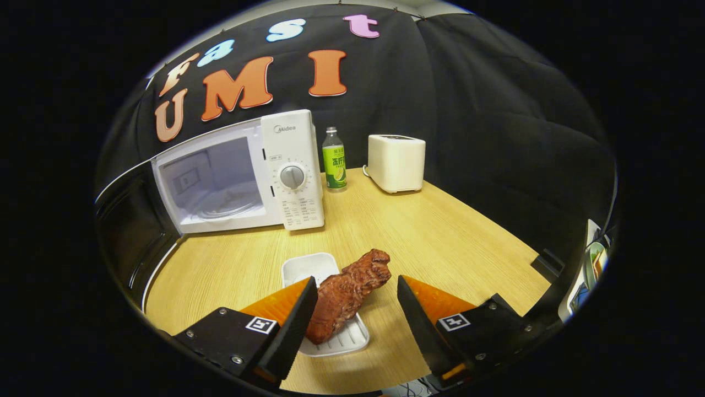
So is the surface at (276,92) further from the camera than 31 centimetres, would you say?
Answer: Yes.
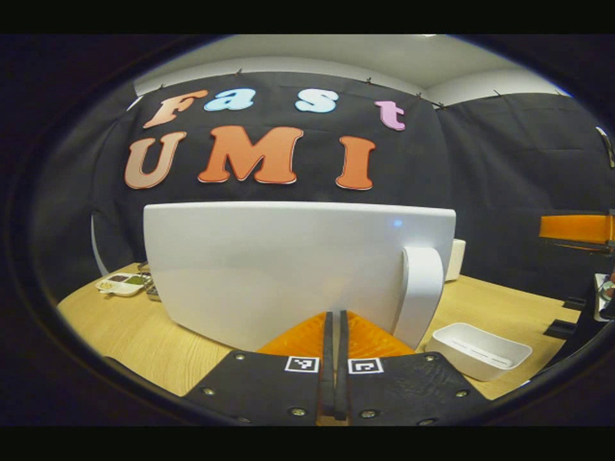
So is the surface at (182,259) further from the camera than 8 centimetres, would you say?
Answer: Yes.
